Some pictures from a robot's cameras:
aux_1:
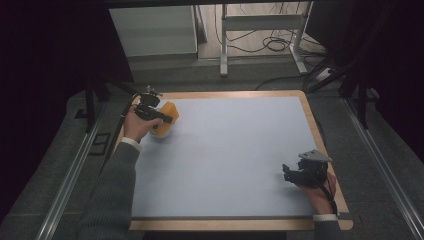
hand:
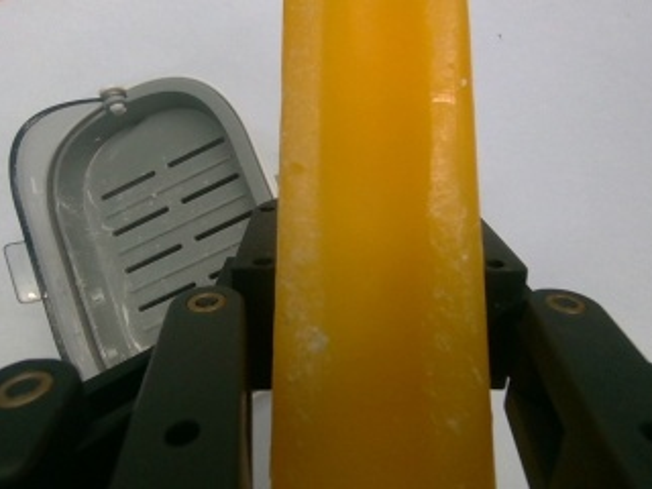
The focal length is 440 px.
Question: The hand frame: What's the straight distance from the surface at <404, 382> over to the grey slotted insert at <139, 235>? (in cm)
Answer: 13.9

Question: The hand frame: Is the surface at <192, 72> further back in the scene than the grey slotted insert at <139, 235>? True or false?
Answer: true

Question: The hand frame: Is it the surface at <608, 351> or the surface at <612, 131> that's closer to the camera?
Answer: surface at <608, 351>

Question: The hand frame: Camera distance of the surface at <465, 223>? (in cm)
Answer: 7.4

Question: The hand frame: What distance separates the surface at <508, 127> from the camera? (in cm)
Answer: 24.2

